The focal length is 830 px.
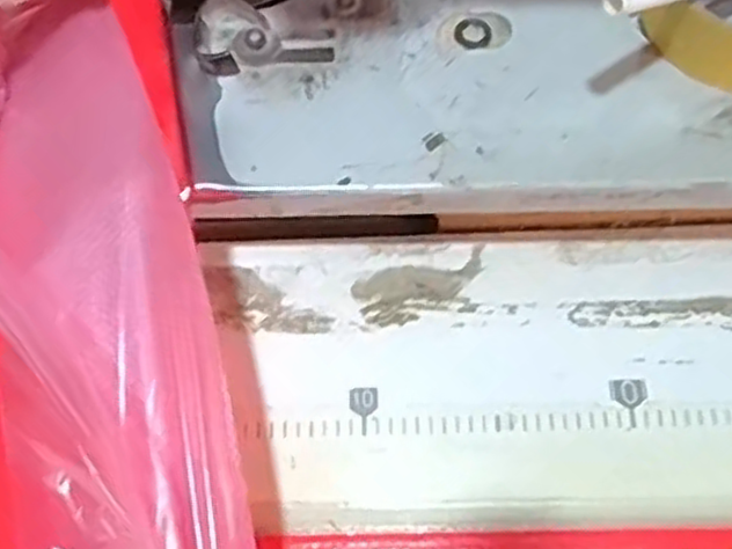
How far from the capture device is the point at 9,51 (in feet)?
1.115

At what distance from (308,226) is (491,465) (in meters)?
0.122

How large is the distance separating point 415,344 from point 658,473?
10.1 centimetres

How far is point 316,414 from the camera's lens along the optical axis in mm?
317

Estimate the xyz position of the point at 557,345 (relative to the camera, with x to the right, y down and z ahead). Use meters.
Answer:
(0.075, 0.028, 0.324)

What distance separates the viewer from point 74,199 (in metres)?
0.305

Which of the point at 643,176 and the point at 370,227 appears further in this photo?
the point at 370,227

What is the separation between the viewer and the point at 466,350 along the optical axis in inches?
12.79

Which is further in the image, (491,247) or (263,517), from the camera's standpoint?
(491,247)

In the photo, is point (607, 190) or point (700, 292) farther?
point (700, 292)

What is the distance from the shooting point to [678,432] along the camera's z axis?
307mm

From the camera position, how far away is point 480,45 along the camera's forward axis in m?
0.319

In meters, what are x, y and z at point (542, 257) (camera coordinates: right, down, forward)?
(0.072, -0.007, 0.339)

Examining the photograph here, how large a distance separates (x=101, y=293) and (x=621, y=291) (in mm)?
199

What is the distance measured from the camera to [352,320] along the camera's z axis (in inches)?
13.05

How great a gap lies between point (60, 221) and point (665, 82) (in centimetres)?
22.8

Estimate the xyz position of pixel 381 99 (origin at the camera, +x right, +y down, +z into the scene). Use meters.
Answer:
(0.006, -0.066, 0.310)

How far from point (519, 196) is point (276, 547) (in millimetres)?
153

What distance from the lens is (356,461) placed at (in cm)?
31.0

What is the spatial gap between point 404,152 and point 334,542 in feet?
0.467

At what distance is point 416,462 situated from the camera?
12.14 inches
